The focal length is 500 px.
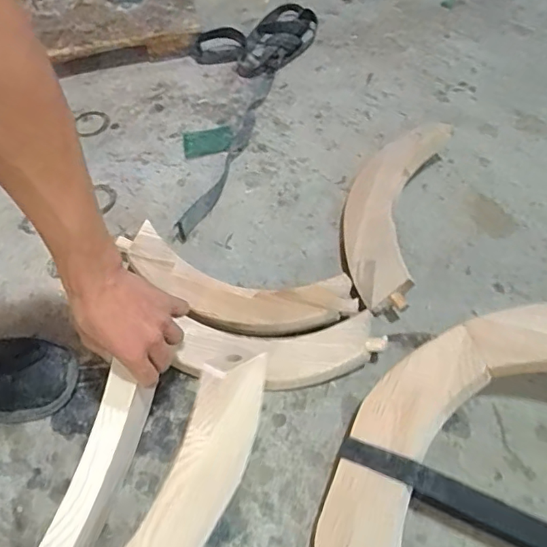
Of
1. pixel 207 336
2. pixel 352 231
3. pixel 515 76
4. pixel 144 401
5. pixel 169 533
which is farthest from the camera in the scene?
pixel 515 76

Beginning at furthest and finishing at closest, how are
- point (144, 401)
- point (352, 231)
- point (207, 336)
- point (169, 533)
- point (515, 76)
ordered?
point (515, 76) > point (352, 231) > point (207, 336) > point (144, 401) > point (169, 533)

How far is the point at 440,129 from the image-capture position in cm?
76.3

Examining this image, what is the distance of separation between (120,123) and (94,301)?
553 millimetres

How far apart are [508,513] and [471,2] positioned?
97.7 centimetres

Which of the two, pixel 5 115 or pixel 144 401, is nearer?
pixel 5 115

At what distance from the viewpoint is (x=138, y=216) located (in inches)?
29.91

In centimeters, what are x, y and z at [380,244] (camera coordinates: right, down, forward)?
(13.6, -3.7, 63.7)

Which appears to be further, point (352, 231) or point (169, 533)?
point (352, 231)

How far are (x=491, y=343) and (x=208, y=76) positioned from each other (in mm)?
727

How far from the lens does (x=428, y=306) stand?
0.64 metres

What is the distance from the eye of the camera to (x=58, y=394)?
573mm

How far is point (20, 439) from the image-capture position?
1.895 ft

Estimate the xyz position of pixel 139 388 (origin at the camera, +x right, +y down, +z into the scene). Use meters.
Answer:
(-0.134, 0.115, 0.499)

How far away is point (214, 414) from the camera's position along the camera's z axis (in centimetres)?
46.7

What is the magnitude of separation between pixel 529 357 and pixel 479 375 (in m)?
0.05

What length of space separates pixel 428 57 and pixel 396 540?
83.4 cm

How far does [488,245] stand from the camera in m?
0.69

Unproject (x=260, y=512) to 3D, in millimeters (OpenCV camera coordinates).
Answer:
(-13, 250, 522)

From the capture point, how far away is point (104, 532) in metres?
0.52

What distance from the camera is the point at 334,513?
47.9 cm

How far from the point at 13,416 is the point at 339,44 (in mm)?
862

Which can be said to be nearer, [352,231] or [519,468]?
[519,468]
